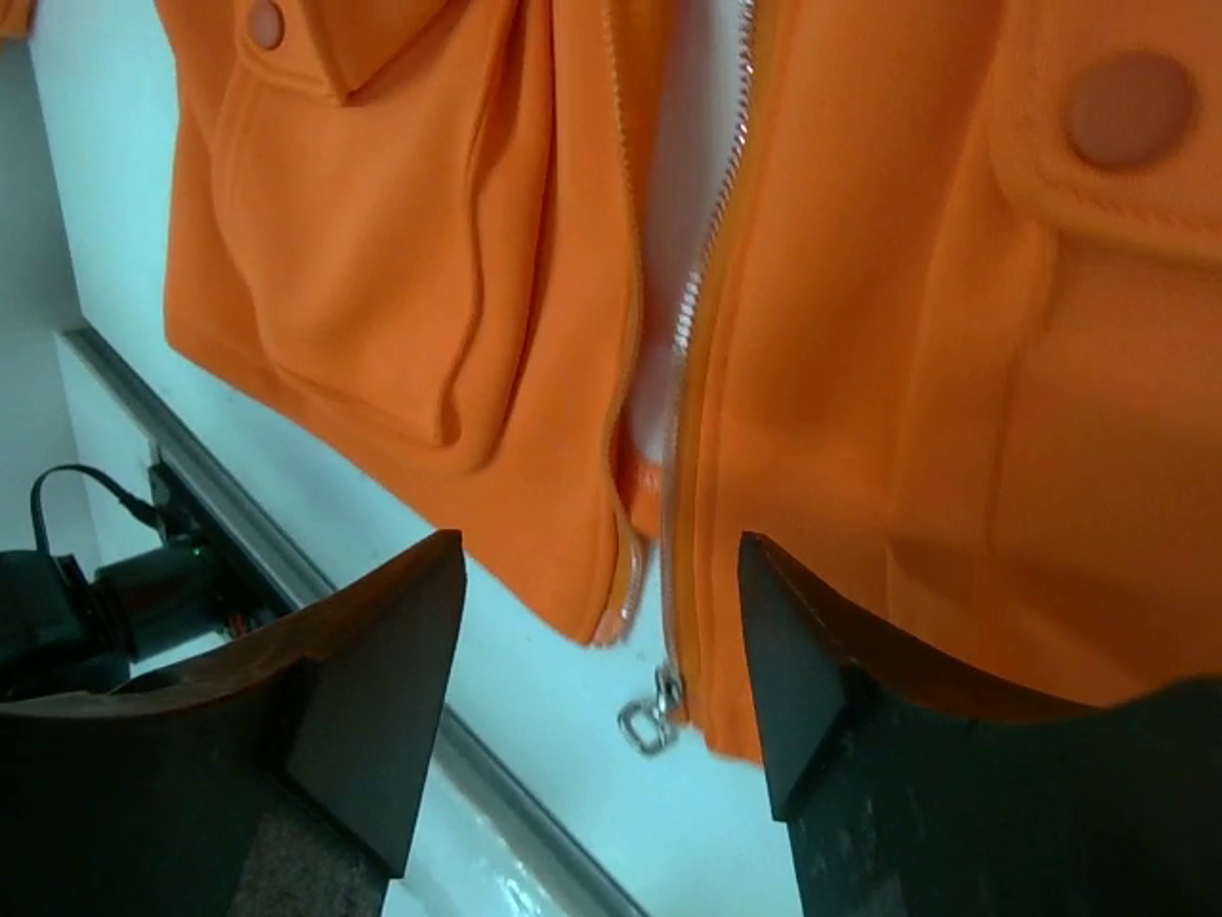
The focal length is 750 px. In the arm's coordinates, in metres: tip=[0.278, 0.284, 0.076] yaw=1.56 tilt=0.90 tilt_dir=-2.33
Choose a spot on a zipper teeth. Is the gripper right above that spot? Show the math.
Zipper teeth: pixel (690, 304)
Where the gripper would land: (738, 487)
Offset right in the image ≈ -0.012 m
Offset up in the image ≈ 0.043 m
Image right, in the arm's axes = (cos(yaw), sin(yaw)) = (cos(1.56), sin(1.56)) = (0.011, 1.000)
Image up, in the arm's axes = (-sin(yaw), cos(yaw)) = (-1.000, 0.011)
Move = offset right · image right + offset up · image up = -0.012 · (0.011, 1.000) + 0.043 · (-1.000, 0.011) = (-0.043, -0.012) m
New position = tip + move = (0.278, 0.284) + (-0.043, -0.012) = (0.235, 0.272) m
Length of the move = √((-0.043)² + (-0.012)²) = 0.045 m
Lined up (within 0.02 m)? 0.045 ≥ 0.02, so no
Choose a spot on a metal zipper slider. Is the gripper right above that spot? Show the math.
Metal zipper slider: pixel (646, 721)
Where the gripper would land: (738, 487)
Offset right in the image ≈ -0.039 m
Offset up in the image ≈ -0.093 m
Image right, in the arm's axes = (cos(yaw), sin(yaw)) = (cos(1.56), sin(1.56)) = (0.011, 1.000)
Image up, in the arm's axes = (-sin(yaw), cos(yaw)) = (-1.000, 0.011)
Move = offset right · image right + offset up · image up = -0.039 · (0.011, 1.000) + (-0.093) · (-1.000, 0.011) = (0.093, -0.040) m
New position = tip + move = (0.278, 0.284) + (0.093, -0.040) = (0.371, 0.244) m
Length of the move = √(0.093² + (-0.040)²) = 0.101 m
Lined up (within 0.02 m)? 0.101 ≥ 0.02, so no
